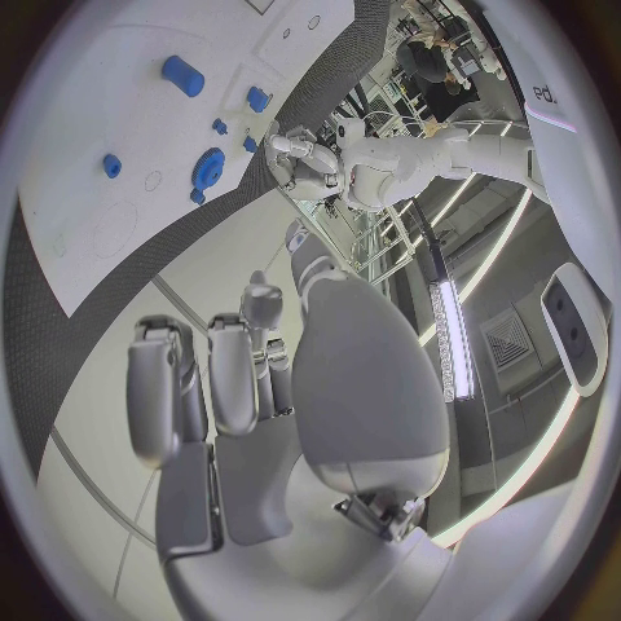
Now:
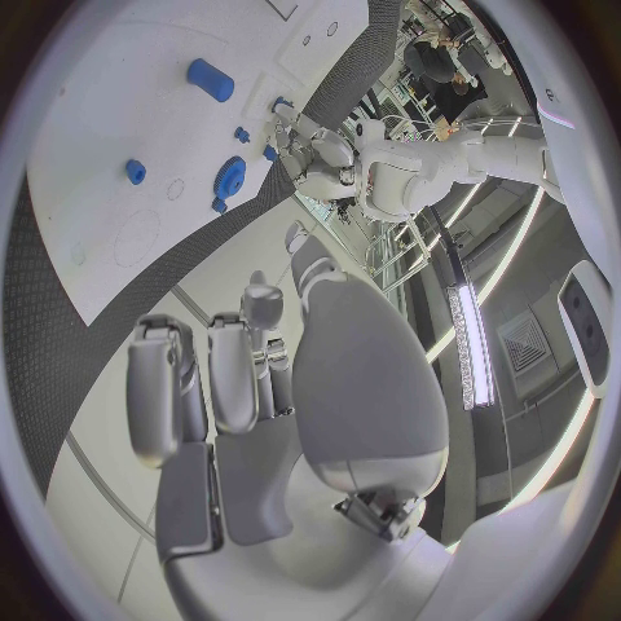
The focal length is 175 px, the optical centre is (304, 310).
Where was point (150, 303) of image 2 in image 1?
[130, 294]
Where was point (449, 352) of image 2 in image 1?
[432, 346]
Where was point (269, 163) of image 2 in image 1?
[249, 155]
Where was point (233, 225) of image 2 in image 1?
[213, 216]
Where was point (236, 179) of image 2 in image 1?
[214, 170]
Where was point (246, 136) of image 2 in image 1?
[224, 128]
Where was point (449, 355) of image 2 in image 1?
[432, 349]
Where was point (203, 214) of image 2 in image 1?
[182, 205]
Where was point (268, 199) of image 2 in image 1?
[250, 190]
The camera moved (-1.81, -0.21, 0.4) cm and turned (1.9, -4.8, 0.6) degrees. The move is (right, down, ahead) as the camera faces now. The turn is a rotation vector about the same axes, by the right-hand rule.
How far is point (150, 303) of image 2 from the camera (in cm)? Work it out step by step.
Same point in image 1: (130, 294)
Lens distortion: too large to triangulate
Depth: about 25.3 cm
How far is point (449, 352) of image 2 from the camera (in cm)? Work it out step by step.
Same point in image 1: (432, 346)
Lens distortion: too large to triangulate
Depth: about 183.2 cm
